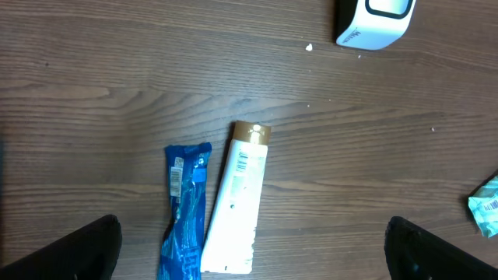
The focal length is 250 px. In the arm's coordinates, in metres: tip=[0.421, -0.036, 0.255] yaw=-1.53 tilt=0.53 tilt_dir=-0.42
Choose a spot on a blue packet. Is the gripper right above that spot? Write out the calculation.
Blue packet: pixel (187, 158)
Going straight down, the gripper lands at: (203, 169)
Offset right in the image ≈ -0.018 m
Offset up in the image ≈ 0.014 m
Image right, in the arm's axes = (cos(yaw), sin(yaw)) = (cos(-1.53), sin(-1.53)) = (0.041, -0.999)
Image up, in the arm's axes = (-sin(yaw), cos(yaw)) = (0.999, 0.041)
Move = offset right × image right + offset up × image up = -0.018 × (0.041, -0.999) + 0.014 × (0.999, 0.041) = (0.013, 0.019) m
New position = tip + move = (0.421, -0.036) + (0.013, 0.019) = (0.434, -0.017) m
Length of the move = √(0.013² + 0.019²) = 0.023 m
Lined up (within 0.02 m)? 0.023 ≥ 0.02, so no
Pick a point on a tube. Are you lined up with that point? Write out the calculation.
Tube: pixel (227, 253)
Going straight down, the gripper lands at: (203, 169)
Offset right in the image ≈ 0.035 m
Offset up in the image ≈ -0.117 m
Image right, in the arm's axes = (cos(yaw), sin(yaw)) = (cos(-1.53), sin(-1.53)) = (0.041, -0.999)
Image up, in the arm's axes = (-sin(yaw), cos(yaw)) = (0.999, 0.041)
Move = offset right × image right + offset up × image up = 0.035 × (0.041, -0.999) + (-0.117) × (0.999, 0.041) = (-0.115, -0.040) m
New position = tip + move = (0.421, -0.036) + (-0.115, -0.040) = (0.306, -0.076) m
Length of the move = √((-0.115)² + (-0.040)²) = 0.122 m
Lined up (within 0.02 m)? 0.122 ≥ 0.02, so no
